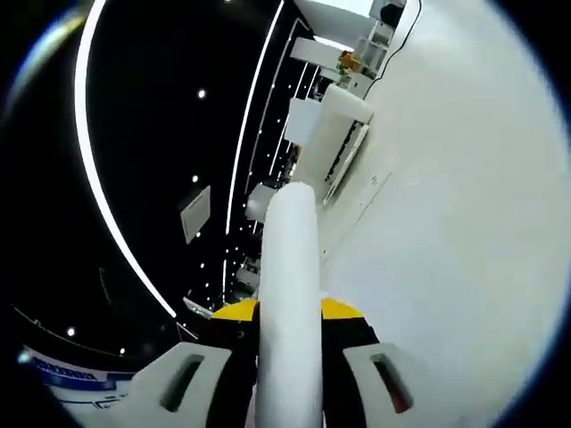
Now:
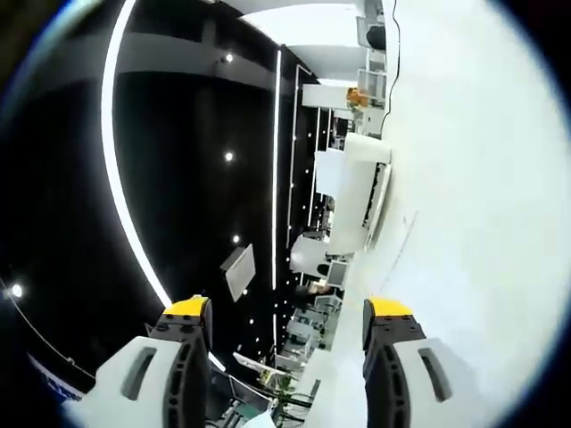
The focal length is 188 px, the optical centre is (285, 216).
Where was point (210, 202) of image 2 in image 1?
[174, 139]
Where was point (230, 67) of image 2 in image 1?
[230, 6]
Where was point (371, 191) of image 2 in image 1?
[341, 147]
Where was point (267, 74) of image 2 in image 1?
[263, 20]
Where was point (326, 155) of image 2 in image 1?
[303, 104]
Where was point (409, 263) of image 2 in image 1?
[372, 223]
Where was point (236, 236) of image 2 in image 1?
[195, 176]
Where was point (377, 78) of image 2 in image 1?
[377, 50]
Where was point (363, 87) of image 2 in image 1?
[359, 54]
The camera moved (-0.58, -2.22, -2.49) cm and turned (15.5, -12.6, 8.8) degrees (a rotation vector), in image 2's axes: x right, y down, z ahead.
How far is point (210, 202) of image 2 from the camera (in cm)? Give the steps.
Same point in image 1: (174, 139)
Lens distortion: too large to triangulate
Depth ≈ 271.0 cm
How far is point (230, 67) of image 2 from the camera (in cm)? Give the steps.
Same point in image 1: (230, 6)
Lens distortion: too large to triangulate
Depth ≈ 220.7 cm
